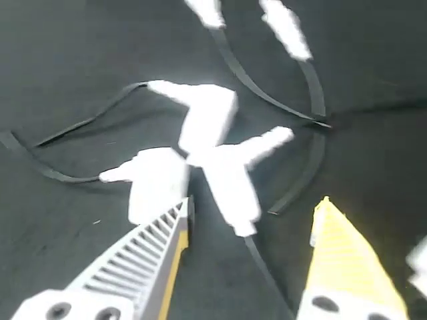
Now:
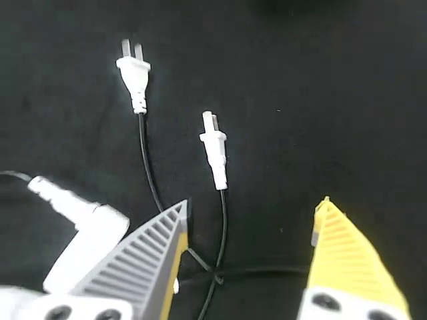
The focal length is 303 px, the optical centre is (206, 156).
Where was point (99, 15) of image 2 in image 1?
out of view
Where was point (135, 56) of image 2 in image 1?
out of view
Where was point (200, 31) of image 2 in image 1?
out of view
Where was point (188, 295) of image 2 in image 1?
[304, 153]
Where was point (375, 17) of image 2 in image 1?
out of view
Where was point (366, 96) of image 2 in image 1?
out of view
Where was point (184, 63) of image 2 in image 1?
out of view
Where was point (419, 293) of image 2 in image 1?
out of view
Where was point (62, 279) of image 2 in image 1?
[197, 144]
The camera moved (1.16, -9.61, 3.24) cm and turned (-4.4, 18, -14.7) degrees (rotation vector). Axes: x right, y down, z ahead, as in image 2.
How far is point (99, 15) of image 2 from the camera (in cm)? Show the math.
Same point in image 1: out of view, so can't triangulate
Depth ≈ 23.1 cm
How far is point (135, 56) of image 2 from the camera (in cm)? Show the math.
Same point in image 1: out of view, so can't triangulate
Depth ≈ 22.5 cm
